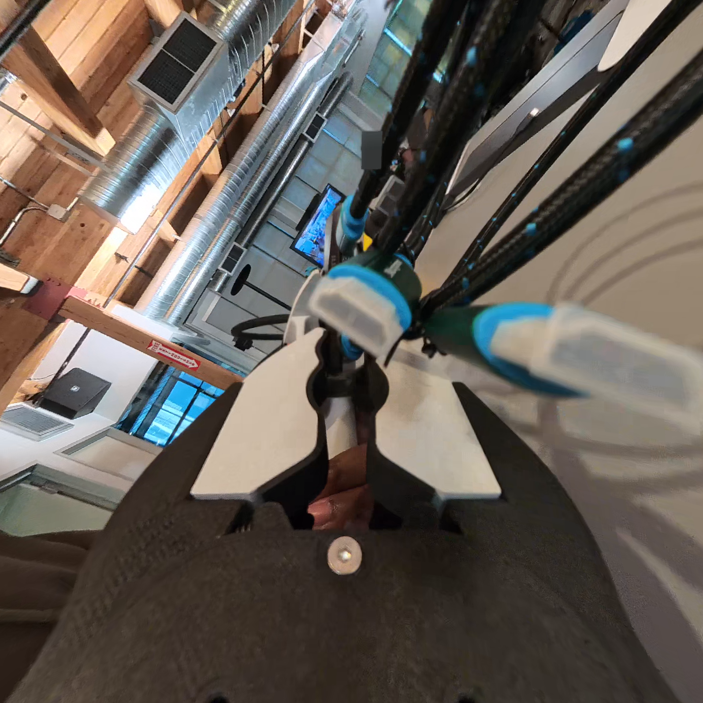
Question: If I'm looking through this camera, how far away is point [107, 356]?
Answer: 3.72 m.

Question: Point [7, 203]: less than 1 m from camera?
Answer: No.

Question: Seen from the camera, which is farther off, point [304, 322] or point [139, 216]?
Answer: Point [139, 216].

